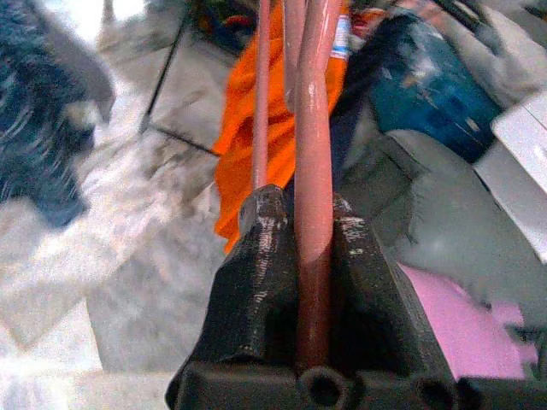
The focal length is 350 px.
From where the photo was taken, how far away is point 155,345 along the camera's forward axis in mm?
790

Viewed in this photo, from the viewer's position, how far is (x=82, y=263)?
810 mm

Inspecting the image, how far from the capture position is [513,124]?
84.3 cm

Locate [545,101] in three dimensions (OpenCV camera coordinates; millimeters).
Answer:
(646, -233, 818)

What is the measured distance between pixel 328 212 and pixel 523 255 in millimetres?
979

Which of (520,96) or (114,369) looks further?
(520,96)

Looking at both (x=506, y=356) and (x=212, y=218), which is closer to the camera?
(x=506, y=356)

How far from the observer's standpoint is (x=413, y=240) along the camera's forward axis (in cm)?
74.3

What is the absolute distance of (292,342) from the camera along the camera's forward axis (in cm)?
6.0

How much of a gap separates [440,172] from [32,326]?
3.189 ft

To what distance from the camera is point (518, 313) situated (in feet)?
2.760

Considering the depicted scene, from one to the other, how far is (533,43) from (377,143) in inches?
20.10

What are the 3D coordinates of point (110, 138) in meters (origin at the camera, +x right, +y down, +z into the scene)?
(-0.508, -0.187, 1.059)

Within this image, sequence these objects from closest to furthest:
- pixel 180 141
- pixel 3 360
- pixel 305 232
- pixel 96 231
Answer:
pixel 305 232, pixel 3 360, pixel 96 231, pixel 180 141

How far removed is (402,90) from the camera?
1047 millimetres

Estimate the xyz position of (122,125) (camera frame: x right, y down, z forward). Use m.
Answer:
(-0.494, -0.239, 1.113)

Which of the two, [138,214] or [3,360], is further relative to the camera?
[138,214]

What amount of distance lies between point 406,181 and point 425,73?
0.348 meters

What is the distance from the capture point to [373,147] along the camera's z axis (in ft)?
3.323

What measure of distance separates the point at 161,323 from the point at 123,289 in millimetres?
121

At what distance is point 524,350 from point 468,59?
823 mm

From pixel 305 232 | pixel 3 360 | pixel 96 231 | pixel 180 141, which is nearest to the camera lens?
pixel 305 232

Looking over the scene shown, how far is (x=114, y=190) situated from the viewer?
0.958m
